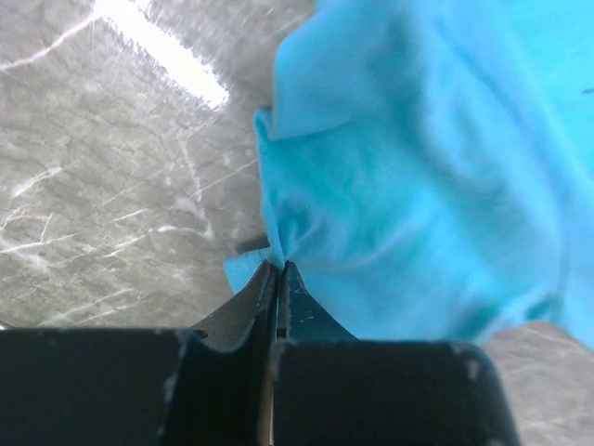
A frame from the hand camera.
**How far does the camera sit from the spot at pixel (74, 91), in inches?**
Roughly 5.2 inches from the viewpoint.

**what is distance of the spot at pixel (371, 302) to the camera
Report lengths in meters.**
Roughly 0.188 meters.

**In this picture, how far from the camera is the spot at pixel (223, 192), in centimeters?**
Maybe 15.5 centimeters.

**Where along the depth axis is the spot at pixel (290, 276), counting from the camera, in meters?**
Roughly 0.121 meters.

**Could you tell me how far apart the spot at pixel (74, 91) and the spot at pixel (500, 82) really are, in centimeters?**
Roughly 15.8 centimeters.

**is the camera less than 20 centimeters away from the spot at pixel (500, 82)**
yes

